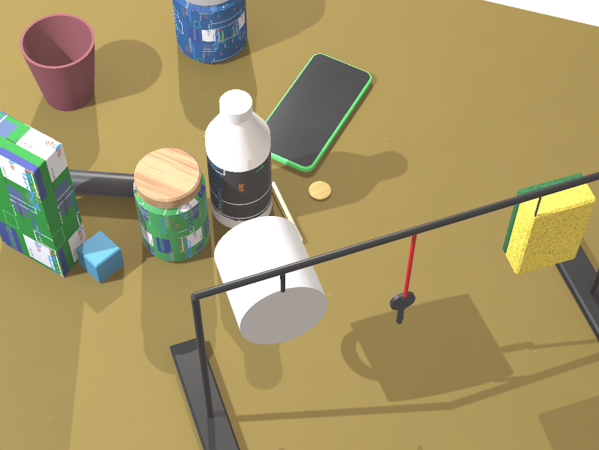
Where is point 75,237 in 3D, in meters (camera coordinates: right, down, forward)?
(-0.215, 0.012, 1.138)

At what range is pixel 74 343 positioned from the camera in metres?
1.114

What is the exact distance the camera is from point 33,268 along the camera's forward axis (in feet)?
3.810

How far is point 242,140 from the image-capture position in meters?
1.088

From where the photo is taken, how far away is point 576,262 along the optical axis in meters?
1.154

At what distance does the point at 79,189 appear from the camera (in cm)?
119.4

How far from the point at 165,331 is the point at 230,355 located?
68 millimetres

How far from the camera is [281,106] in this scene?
1.269m

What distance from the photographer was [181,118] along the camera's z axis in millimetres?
1270

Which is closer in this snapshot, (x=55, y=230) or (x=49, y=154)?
(x=49, y=154)

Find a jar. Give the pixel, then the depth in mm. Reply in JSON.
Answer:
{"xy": [171, 204], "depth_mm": 1085}

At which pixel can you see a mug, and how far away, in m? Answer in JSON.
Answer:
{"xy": [265, 297], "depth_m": 0.929}

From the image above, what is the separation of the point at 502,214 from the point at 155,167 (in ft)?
1.170

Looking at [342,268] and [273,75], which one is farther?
[273,75]

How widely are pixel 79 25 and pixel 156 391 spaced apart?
0.408 meters

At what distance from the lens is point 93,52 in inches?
48.25

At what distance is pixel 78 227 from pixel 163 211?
0.314 feet

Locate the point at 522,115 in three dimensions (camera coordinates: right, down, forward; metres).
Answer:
(0.240, -0.117, 1.274)

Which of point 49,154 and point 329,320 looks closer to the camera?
point 49,154
